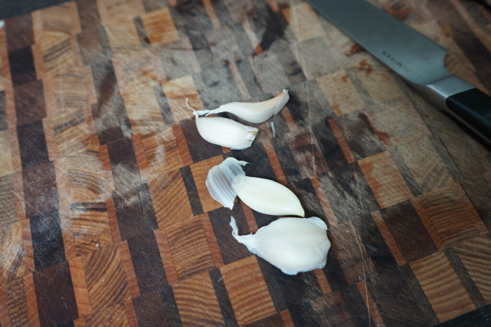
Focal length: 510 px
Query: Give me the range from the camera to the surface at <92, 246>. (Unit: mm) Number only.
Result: 249
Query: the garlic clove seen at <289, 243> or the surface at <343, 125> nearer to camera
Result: garlic clove seen at <289, 243>
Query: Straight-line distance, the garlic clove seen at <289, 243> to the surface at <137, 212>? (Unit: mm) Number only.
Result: 78
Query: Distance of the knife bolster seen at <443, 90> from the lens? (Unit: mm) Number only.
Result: 261
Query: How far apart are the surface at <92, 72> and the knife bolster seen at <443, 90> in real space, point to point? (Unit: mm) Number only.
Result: 191
